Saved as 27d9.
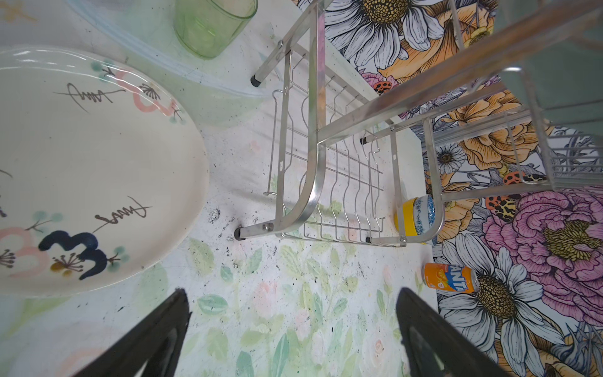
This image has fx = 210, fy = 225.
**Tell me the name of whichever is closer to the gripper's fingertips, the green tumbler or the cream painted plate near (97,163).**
cream painted plate

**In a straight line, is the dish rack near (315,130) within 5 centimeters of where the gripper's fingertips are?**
No.

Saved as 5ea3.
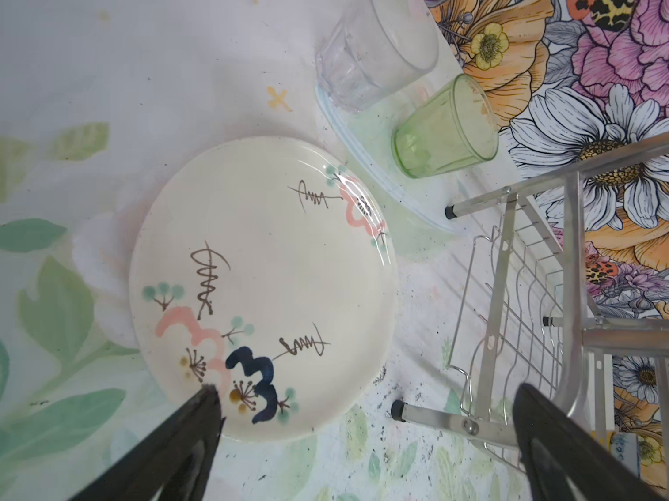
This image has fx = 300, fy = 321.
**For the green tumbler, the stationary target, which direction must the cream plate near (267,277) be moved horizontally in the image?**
right

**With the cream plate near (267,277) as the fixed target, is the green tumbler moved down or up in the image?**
down

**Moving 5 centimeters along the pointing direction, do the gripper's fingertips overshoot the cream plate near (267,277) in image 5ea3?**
No.

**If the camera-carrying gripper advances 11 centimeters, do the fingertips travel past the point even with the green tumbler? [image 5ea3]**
No.

